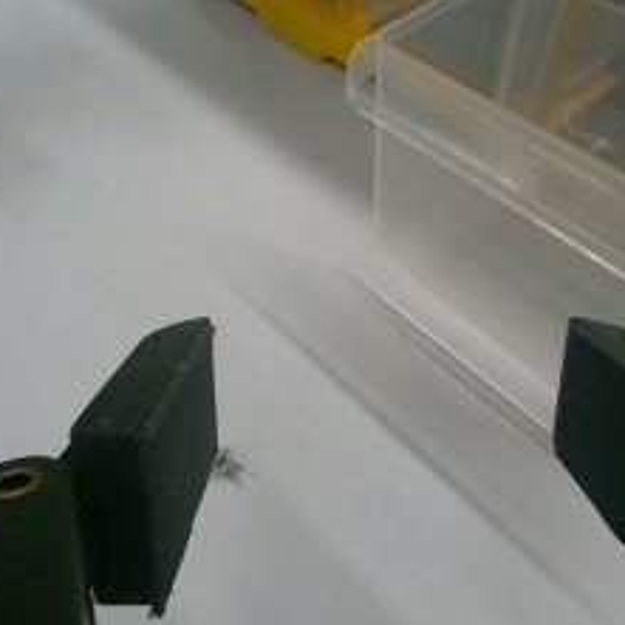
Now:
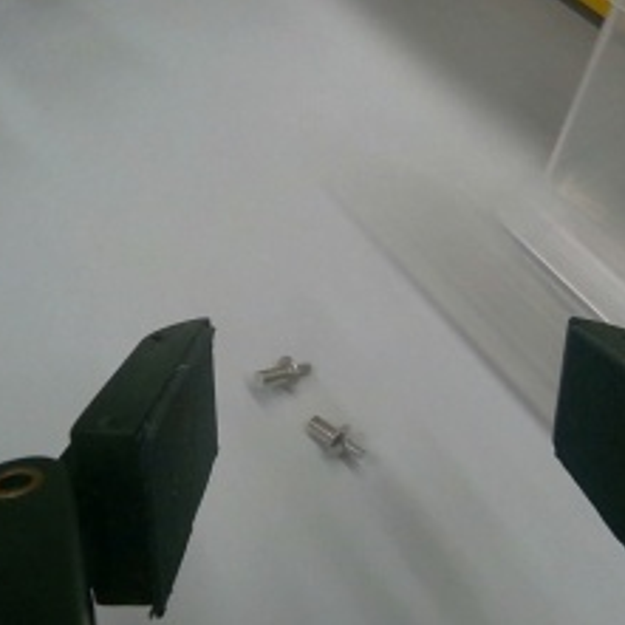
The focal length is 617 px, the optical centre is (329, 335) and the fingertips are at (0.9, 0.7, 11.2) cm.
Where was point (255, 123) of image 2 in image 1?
[149, 214]
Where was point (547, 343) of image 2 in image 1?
[405, 376]
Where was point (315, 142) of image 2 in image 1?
[198, 226]
